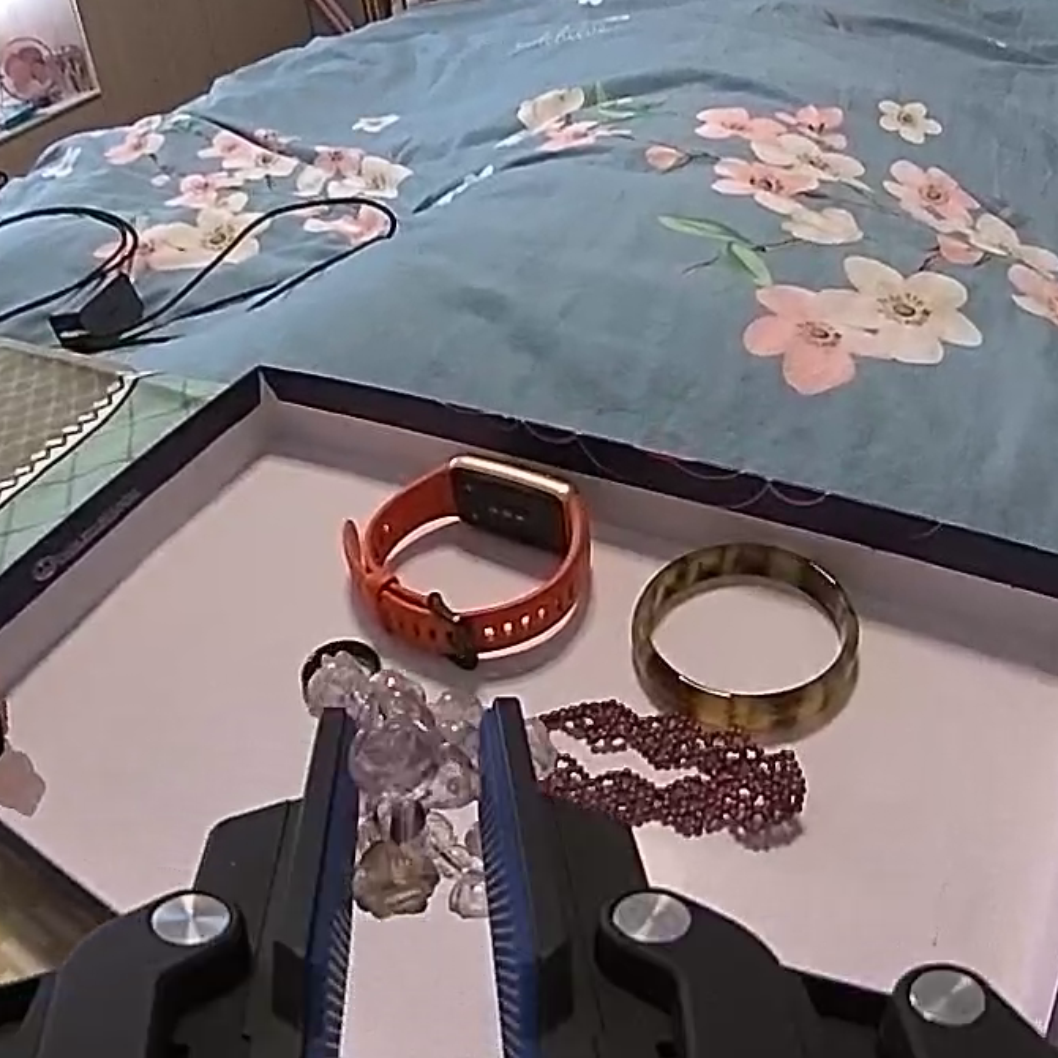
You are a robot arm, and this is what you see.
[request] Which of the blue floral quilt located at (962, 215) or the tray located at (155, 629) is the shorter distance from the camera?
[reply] the tray
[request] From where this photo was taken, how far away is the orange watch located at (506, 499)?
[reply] 28.8 cm
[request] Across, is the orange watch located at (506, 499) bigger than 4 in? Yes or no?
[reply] no
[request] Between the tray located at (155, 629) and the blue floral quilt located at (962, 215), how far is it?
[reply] 63.4 cm
